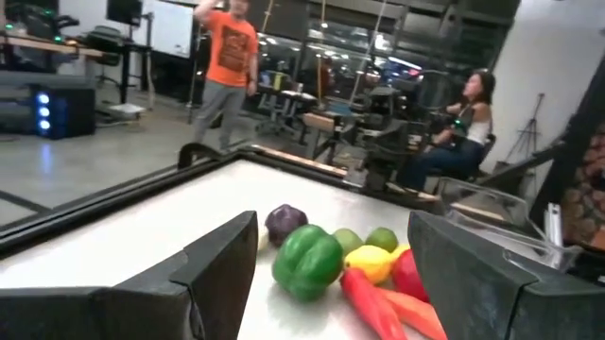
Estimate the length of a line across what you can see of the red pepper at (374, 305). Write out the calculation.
Actual size ~ 3.1 cm
Edge pixels: (362, 317), (384, 297)
Apparent size = sqrt((384 - 362)**2 + (317 - 297)**2) = 30 px
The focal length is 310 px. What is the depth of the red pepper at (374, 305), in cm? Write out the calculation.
Distance from the camera = focal length * actual size / apparent size = 310 * 3.1 / 30 = 32.0 cm
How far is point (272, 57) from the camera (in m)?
4.70
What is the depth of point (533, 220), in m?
0.67
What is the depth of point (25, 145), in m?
2.55
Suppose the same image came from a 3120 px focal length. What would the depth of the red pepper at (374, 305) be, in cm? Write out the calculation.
Distance from the camera = focal length * actual size / apparent size = 3120 * 3.1 / 30 = 322.4 cm
